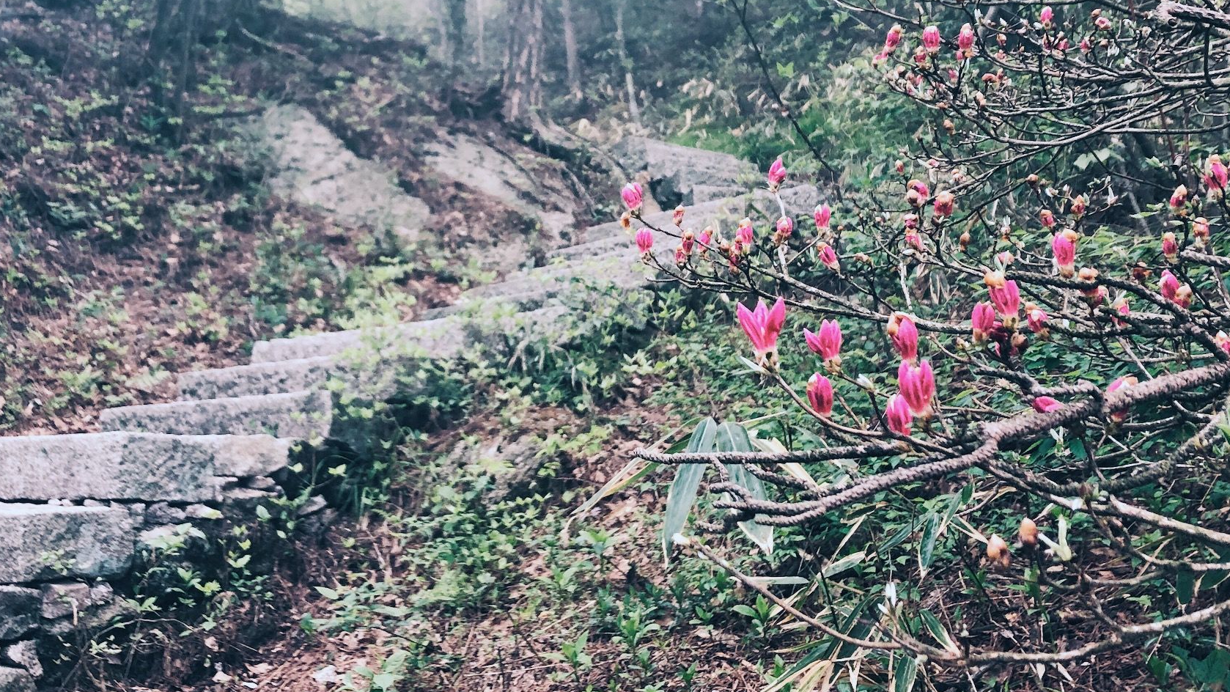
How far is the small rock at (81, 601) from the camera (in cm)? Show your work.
Endpoints: (41, 602), (113, 597)
Actual span ≈ 25.5 cm
Apparent span = √((113 - 41)² + (602 - 597)²) = 72 px
Focal length ≈ 860 px
Distance from the camera = focal length · actual span / apparent span = 860 · 25.5 / 72 = 304.6 cm
